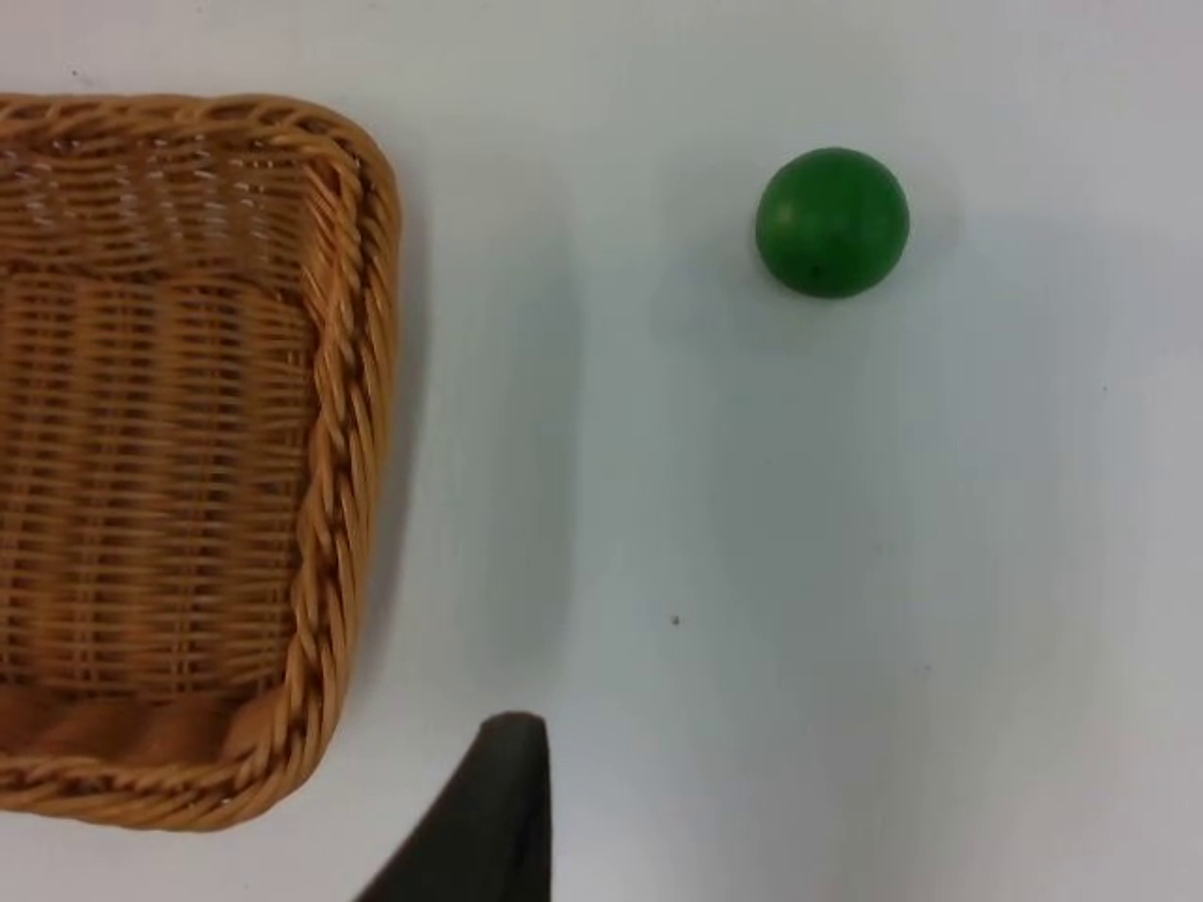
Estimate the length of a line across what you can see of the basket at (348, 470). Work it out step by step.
Actual size ≈ 19.6 cm
Edges: (201, 98), (201, 831)
Size in the image = 831 − 98 = 733 px
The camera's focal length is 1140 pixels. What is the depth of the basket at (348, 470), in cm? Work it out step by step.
Distance from the camera = focal length × actual size ÷ size in the image = 1140 × 19.6 ÷ 733 = 30.5 cm
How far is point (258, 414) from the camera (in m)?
0.34
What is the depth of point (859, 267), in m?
0.34
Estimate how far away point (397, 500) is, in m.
0.35
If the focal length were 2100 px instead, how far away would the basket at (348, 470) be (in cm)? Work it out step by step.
Distance from the camera = focal length × actual size ÷ size in the image = 2100 × 19.6 ÷ 733 = 56.2 cm
